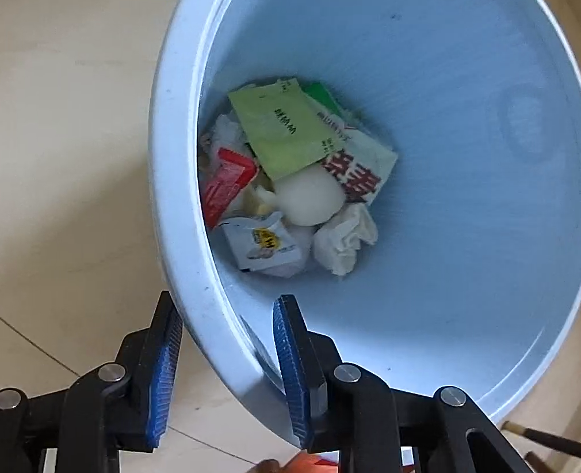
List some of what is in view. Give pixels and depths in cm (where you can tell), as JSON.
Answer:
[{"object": "green packet", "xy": [282, 135]}, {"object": "tissue wad", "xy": [346, 242], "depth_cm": 26.9}, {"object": "red packet", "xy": [225, 187]}, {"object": "bin", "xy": [179, 181], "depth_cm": 8.5}, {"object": "white ball", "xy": [308, 201]}]

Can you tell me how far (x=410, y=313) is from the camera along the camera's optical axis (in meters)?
0.23

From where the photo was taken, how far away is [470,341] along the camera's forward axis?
0.625 ft

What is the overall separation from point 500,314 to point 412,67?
16.3 centimetres

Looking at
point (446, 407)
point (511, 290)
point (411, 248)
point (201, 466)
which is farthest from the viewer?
point (201, 466)

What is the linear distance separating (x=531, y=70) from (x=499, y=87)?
0.03 m

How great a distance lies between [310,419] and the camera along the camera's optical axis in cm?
7.7

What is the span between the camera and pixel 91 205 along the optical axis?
350mm

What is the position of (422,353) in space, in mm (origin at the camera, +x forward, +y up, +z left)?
(196, -67, -78)

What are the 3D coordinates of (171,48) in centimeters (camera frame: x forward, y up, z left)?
(8.4, 4.9, 3.0)

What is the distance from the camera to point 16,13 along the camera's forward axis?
0.959ft

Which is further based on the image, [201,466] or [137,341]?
[201,466]

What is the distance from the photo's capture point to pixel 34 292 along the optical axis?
0.34 m

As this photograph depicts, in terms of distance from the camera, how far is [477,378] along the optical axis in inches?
6.64

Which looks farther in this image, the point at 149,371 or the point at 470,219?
the point at 470,219

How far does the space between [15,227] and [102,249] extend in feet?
0.36

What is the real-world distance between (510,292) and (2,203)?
474 millimetres

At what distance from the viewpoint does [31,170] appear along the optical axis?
325 mm
